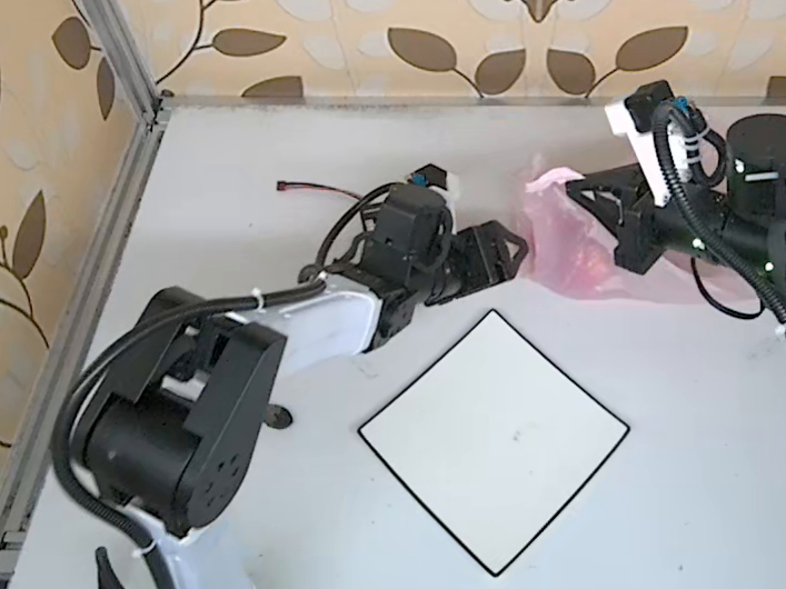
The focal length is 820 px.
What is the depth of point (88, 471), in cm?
51.0
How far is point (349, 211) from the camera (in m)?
0.920
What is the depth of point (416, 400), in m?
0.929
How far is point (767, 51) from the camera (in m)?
1.194
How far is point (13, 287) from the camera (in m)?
0.952
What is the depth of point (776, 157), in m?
0.551
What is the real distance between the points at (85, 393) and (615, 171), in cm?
43.0
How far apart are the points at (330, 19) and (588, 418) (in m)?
0.646
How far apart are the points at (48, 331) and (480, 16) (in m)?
0.695
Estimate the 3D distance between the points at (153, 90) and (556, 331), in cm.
73.0
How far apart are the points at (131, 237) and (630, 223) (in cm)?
73.9
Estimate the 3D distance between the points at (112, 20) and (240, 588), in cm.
80.7
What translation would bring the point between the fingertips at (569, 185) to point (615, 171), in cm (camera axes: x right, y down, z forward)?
3.5, -1.1, -3.7
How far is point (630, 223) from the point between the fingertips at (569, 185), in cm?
10.7
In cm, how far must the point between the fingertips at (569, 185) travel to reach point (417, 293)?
17.3
